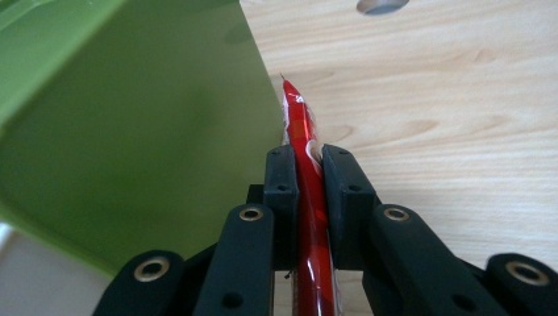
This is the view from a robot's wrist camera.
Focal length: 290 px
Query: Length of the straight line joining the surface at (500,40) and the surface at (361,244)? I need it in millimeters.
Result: 213mm
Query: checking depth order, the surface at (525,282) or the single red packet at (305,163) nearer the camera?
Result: The surface at (525,282)
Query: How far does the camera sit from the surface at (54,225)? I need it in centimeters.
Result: 6.2cm
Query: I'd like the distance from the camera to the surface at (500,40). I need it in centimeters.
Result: 20.2cm
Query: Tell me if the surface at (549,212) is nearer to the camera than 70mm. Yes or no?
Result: No
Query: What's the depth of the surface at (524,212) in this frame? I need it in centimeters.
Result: 13.4cm
